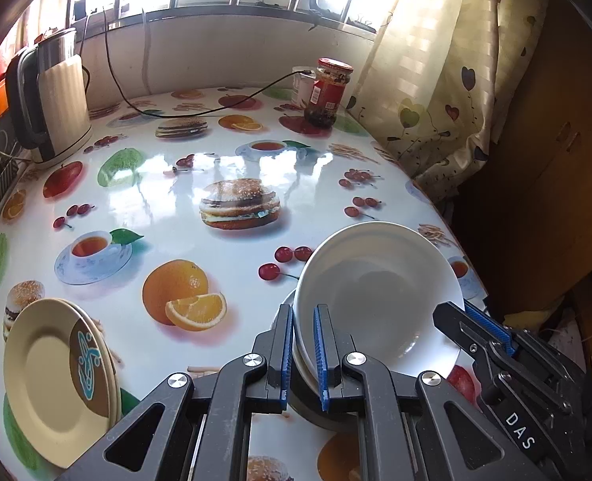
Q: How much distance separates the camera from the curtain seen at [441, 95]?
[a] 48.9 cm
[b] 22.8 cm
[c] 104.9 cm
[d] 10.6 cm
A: a
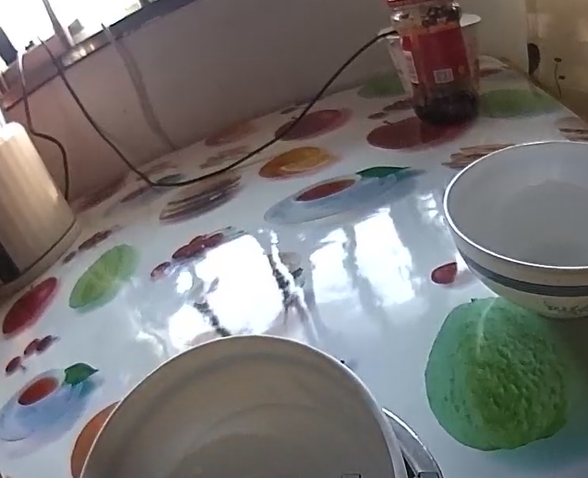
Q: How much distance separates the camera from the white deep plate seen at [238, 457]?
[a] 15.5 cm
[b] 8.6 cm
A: a
